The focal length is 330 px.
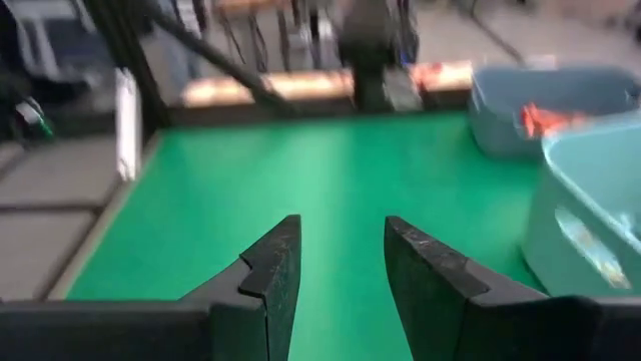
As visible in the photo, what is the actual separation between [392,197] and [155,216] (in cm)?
29.0

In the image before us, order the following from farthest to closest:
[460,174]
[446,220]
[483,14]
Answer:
[483,14]
[460,174]
[446,220]

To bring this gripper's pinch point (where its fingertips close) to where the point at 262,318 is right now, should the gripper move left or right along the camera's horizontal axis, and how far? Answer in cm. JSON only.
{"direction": "left", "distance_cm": 2.0}

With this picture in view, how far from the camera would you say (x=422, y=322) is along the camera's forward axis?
0.257 feet

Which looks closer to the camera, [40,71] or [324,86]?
[324,86]

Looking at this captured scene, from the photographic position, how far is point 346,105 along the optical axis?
54.5 cm

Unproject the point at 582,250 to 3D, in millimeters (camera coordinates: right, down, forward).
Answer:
(186, 50, 227)

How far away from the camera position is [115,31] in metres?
0.445

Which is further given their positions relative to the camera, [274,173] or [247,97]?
[247,97]

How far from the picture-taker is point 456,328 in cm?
6.4

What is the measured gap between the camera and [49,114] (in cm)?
59.6

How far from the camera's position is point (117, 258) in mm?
351

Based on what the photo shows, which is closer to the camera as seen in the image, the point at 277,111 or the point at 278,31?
the point at 277,111

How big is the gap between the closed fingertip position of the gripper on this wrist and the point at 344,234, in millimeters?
252

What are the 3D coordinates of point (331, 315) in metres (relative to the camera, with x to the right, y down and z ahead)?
(0.011, 0.121, 0.288)

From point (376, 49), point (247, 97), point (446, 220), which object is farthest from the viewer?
point (247, 97)

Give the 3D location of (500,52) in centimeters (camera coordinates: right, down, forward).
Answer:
(153.0, -106.0, 272.4)

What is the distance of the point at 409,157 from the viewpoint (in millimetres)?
450

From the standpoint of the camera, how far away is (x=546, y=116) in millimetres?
469

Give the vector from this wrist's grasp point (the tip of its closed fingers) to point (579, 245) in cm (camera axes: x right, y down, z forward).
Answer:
(17.6, 2.9, 12.1)

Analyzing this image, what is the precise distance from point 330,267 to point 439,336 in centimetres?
26.1

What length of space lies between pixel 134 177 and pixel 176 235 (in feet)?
0.492

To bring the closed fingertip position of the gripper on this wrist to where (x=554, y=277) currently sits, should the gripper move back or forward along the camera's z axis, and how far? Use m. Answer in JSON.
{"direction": "forward", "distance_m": 0.155}

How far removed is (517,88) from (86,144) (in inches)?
27.30

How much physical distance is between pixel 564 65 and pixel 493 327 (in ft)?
1.787

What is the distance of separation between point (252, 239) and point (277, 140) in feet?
0.638

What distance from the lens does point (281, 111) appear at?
543mm
